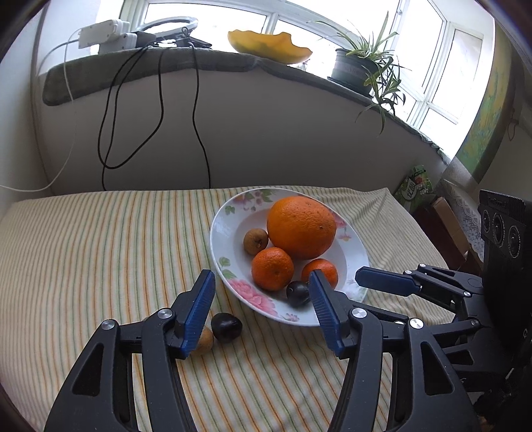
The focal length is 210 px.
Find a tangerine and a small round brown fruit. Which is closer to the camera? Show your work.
Tangerine: pixel (272, 266), depth ≈ 17.5 cm
Small round brown fruit: pixel (255, 239), depth ≈ 20.3 cm
Compare the depths: 17.5 < 20.3
Closer to the camera: tangerine
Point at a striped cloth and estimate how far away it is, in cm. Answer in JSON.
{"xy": [268, 378], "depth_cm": 13.0}
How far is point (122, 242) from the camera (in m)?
0.183
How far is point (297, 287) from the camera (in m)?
0.171
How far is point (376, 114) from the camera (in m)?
0.441
